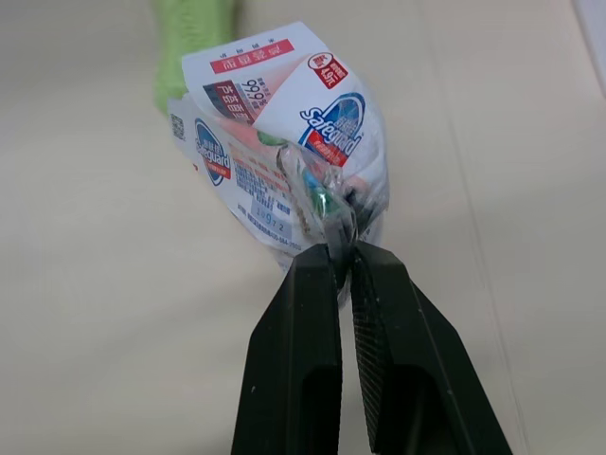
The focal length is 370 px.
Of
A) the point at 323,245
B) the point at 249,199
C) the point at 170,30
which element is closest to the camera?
the point at 323,245

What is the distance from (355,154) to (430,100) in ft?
0.456

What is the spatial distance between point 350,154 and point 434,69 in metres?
0.151

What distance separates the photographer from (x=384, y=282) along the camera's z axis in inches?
2.94

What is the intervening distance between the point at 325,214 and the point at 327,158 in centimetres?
2.1

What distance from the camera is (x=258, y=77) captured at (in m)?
0.123

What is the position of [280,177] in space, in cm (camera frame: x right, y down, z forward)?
(-0.7, -1.5, 11.3)

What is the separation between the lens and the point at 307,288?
7.2 cm

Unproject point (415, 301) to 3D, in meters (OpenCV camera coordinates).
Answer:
(0.021, 0.014, 0.071)

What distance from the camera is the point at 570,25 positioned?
9.43 inches

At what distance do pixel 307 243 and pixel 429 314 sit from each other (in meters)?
0.052

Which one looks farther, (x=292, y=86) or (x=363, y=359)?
(x=292, y=86)

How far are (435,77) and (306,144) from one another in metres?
0.153

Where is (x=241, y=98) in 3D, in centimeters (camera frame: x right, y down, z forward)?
(-2.1, -4.3, 12.3)

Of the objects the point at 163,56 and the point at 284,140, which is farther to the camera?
the point at 163,56

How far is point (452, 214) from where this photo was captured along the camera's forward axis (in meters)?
0.217

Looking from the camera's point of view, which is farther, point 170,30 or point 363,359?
point 170,30

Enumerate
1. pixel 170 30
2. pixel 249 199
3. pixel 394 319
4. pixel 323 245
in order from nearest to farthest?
pixel 394 319
pixel 323 245
pixel 249 199
pixel 170 30

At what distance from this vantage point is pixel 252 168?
0.126 m

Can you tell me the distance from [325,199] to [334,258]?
0.051 ft

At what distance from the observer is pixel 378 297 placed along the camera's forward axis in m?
0.071

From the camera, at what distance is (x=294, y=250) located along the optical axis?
4.86 inches

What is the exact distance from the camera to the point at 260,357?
64 millimetres
